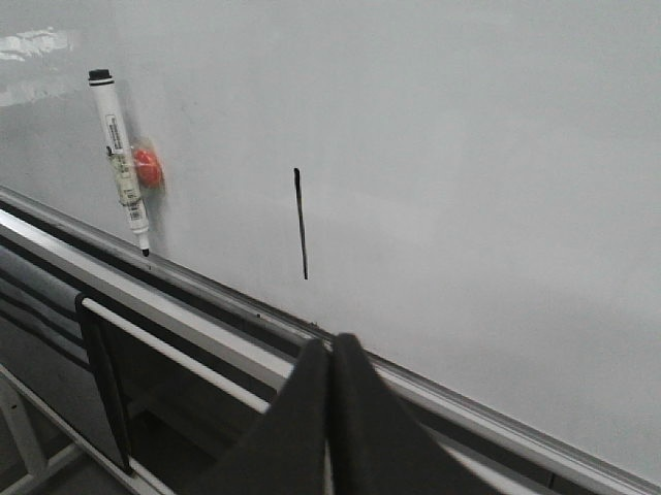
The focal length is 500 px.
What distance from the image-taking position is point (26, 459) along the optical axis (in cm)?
110.1

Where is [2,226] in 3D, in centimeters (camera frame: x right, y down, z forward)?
(-38.8, -1.2, 59.6)

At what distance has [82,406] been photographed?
696mm

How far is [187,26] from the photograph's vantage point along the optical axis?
292 millimetres

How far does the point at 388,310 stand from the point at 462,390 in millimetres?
58

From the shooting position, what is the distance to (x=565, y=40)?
18.2 centimetres

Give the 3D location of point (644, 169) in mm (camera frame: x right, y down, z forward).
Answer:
(112, -24, 184)

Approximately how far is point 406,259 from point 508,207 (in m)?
0.06

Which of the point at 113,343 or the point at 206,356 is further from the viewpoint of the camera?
the point at 113,343

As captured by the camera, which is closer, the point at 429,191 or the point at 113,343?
the point at 429,191

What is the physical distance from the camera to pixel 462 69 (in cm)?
20.8

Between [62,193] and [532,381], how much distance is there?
0.44 m

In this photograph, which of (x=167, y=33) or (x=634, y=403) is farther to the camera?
(x=167, y=33)

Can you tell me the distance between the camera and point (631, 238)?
196mm

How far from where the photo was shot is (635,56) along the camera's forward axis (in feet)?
0.56

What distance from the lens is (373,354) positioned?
30.8 centimetres

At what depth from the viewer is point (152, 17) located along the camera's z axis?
0.31 meters

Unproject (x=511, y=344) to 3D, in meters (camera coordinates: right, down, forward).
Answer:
(0.086, 0.052, 0.246)

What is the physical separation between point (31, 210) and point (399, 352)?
1.435 ft

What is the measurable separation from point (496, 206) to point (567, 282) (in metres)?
0.04

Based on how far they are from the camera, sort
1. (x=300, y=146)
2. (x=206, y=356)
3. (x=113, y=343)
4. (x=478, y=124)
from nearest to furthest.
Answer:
1. (x=478, y=124)
2. (x=300, y=146)
3. (x=206, y=356)
4. (x=113, y=343)

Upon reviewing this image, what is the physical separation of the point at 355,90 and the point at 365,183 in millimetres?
46

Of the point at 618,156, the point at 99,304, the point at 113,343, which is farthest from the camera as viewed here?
the point at 113,343
